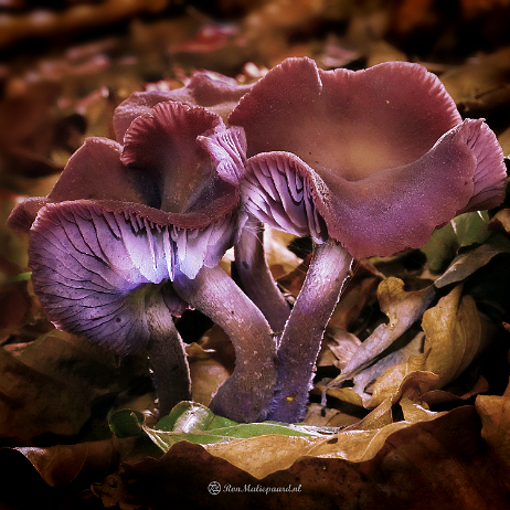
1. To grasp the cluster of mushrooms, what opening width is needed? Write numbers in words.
eight centimetres
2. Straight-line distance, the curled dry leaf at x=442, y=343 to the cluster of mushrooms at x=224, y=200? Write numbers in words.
four centimetres
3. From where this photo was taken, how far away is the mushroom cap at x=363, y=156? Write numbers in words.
twelve centimetres
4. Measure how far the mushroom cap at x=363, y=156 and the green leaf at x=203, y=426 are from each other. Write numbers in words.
five centimetres
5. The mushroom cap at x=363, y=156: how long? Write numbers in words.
five centimetres
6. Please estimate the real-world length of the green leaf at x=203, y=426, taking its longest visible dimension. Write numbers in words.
four centimetres
